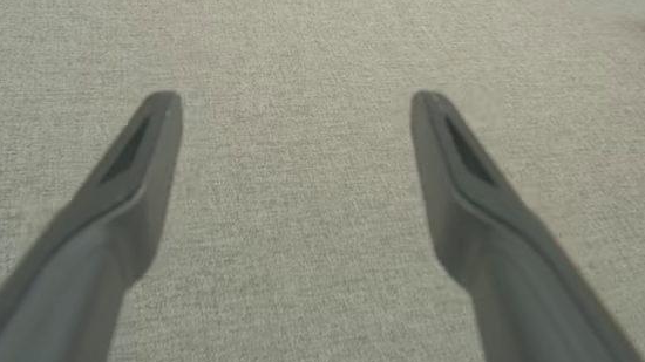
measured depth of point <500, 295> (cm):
7.5
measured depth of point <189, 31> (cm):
28.5
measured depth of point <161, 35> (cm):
27.7
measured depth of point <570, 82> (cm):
33.4
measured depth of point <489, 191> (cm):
8.5
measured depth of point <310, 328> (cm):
20.1
